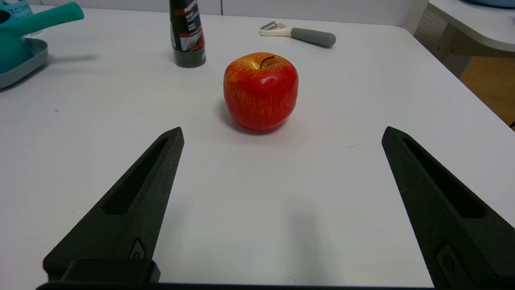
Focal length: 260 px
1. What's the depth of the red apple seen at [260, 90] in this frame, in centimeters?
Around 24.0 cm
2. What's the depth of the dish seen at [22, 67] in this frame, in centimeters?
Around 33.2 cm
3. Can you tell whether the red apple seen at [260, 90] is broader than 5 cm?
Yes
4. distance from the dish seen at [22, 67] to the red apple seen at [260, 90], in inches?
Around 12.7 in
